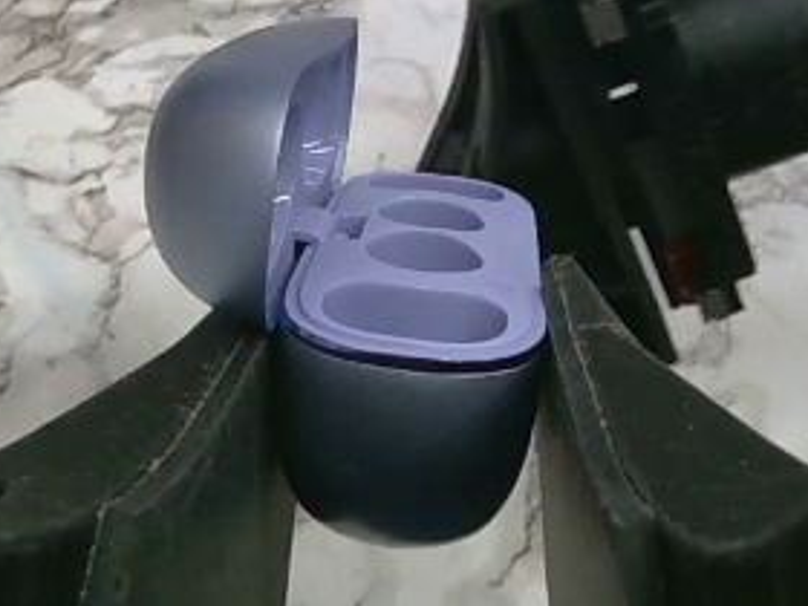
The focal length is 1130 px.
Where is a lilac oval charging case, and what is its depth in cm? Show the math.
Pixel: (393, 290)
Opposite edges: (240, 39), (498, 503)
Size in pixels = √((498 - 240)² + (503 - 39)²) = 531 px
Physical size ≈ 5.4 cm
Distance = focal length · physical size / size in pixels = 1130 · 5.4 / 531 = 11.5 cm
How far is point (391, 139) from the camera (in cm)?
41.9
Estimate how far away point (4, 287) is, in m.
0.32
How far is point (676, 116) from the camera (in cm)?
22.5
